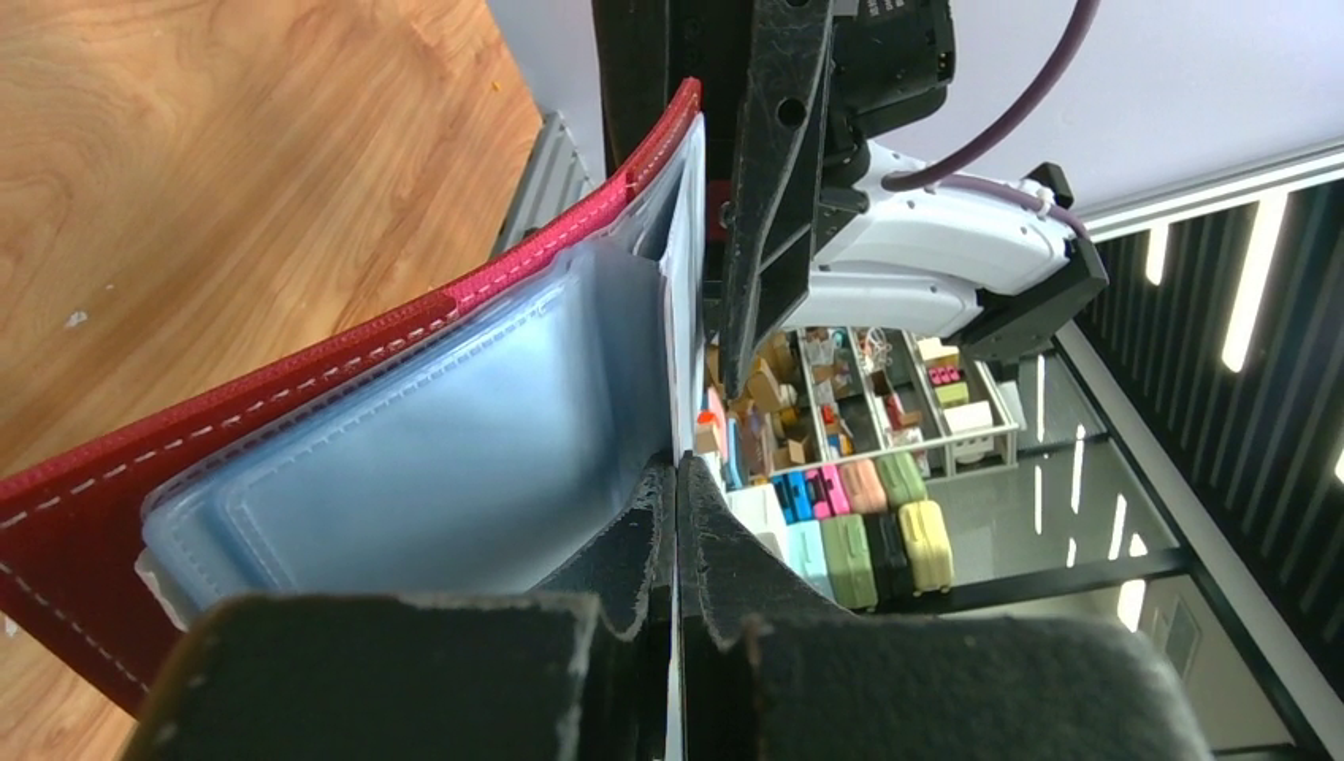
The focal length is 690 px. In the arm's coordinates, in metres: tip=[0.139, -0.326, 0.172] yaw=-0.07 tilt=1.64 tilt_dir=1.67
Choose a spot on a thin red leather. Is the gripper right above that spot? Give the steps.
Thin red leather: at (76, 598)
Spot straight below the gripper: (124, 614)
Gap right in the picture ≈ -0.064 m
Gap up in the picture ≈ -0.059 m, ignoring height (the point only appears above the landing spot because of the viewpoint)
Picture right, in the arm's axes = (cos(yaw), sin(yaw)) = (cos(-0.07), sin(-0.07)) = (0.998, -0.070)
Picture up, in the arm's axes = (-sin(yaw), cos(yaw)) = (0.070, 0.998)
Move = gap right × picture right + gap up × picture up = -0.064 × (0.998, -0.070) + (-0.059) × (0.070, 0.998) = (-0.068, -0.054) m
New position = tip + move = (0.139, -0.326) + (-0.068, -0.054) = (0.071, -0.380) m
Distance to move = √((-0.068)² + (-0.054)²) = 0.087 m
Lined up (within 0.02 m)? 0.087 ≥ 0.02, so no
